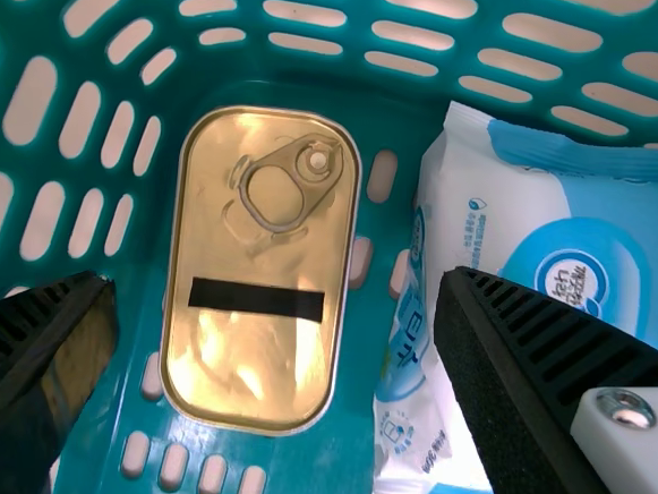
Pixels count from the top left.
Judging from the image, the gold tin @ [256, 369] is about 10 centimetres long.
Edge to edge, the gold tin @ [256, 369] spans 6 centimetres.
